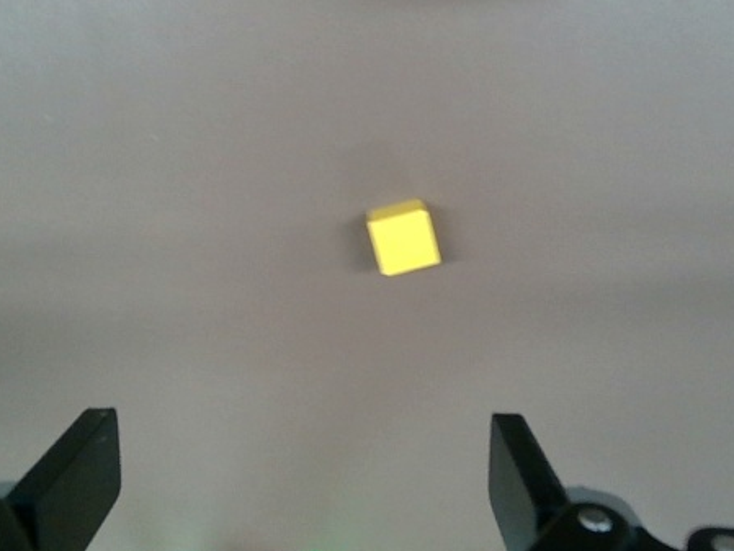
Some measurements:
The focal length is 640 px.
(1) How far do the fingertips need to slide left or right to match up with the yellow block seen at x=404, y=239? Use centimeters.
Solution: right: 6
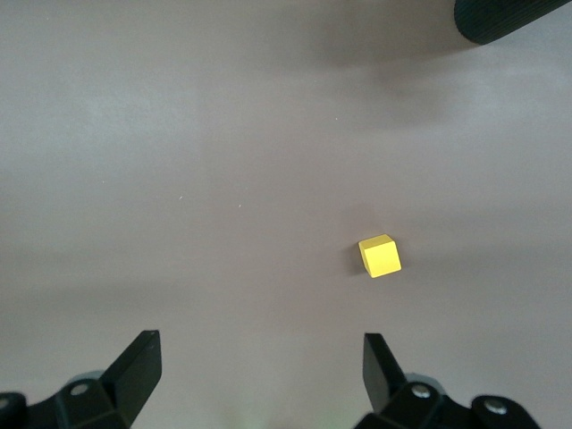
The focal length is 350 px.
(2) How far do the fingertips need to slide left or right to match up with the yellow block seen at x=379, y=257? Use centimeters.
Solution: right: 16
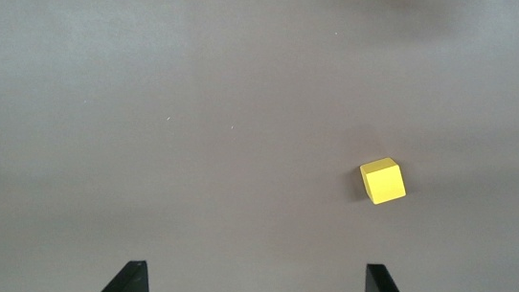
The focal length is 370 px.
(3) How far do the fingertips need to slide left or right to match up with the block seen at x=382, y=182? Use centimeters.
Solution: right: 16
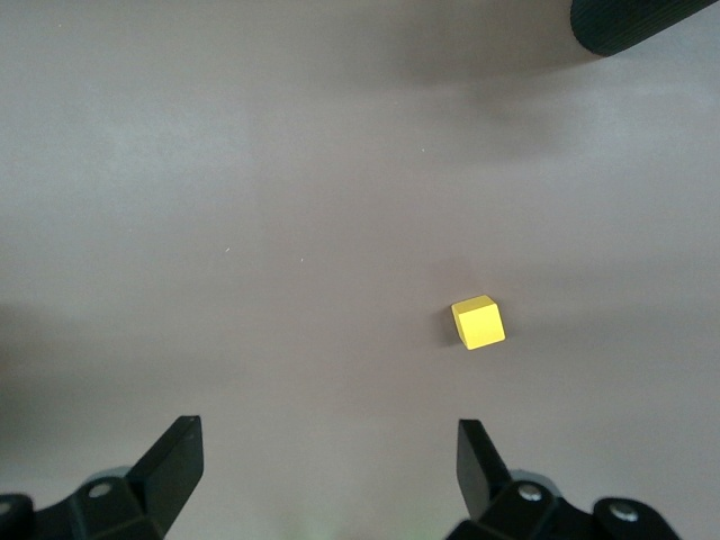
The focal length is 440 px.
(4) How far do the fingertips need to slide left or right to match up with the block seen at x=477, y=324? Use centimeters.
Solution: right: 16
